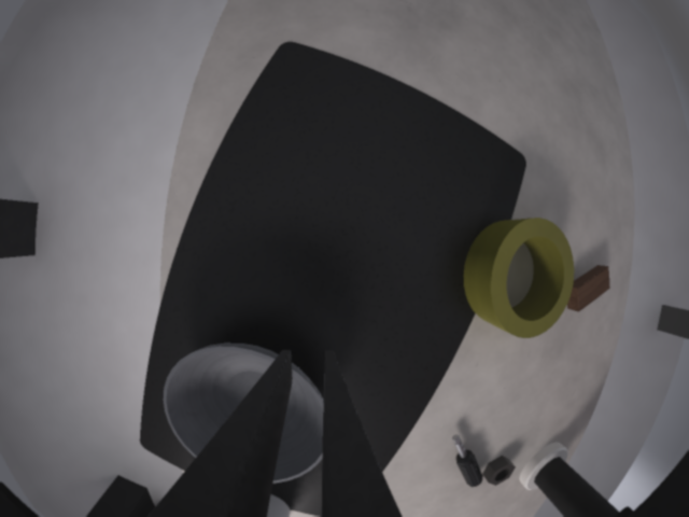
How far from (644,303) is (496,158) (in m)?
2.59

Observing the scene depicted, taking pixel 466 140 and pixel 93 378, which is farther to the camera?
pixel 93 378

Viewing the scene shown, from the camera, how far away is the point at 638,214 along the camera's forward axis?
1.27m

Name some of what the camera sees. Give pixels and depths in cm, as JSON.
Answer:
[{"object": "block", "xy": [589, 288], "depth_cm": 24.5}, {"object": "bowl", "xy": [223, 388], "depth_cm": 23.6}, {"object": "nut", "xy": [496, 467], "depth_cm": 25.9}, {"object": "screwdriver", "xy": [467, 463], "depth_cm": 24.6}]

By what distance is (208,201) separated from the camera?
0.23m

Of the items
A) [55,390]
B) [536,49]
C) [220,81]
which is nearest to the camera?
[220,81]

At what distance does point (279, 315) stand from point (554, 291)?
26.5 centimetres

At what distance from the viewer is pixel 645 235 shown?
1291 millimetres

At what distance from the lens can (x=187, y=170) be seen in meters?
0.23

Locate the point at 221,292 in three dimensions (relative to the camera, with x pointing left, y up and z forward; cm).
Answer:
(11.1, -3.1, 23.5)

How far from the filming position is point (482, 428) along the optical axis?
26.8 cm

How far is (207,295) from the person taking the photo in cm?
23.4

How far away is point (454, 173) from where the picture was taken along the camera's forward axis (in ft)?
0.80

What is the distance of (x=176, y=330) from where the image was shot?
234 mm

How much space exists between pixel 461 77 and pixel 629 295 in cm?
229.9

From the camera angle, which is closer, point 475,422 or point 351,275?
point 351,275

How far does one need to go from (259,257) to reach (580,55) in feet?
1.84

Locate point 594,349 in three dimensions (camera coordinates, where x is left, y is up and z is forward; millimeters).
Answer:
(-364, -132, 278)
